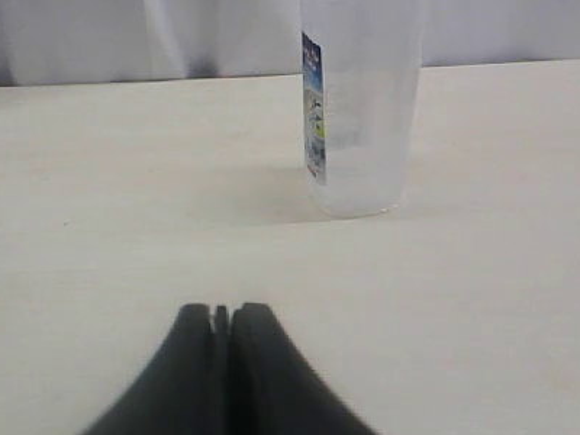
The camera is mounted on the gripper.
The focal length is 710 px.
depth of the measuring jug at 361,71 = 16.6 inches
the point at 115,170 depth value = 21.0 inches
the point at 96,118 camera distance = 24.0 inches
the point at 564,148 camera depth = 21.8 inches
the point at 58,429 camera distance = 13.2 inches
the point at 232,222 range from camera = 18.8 inches
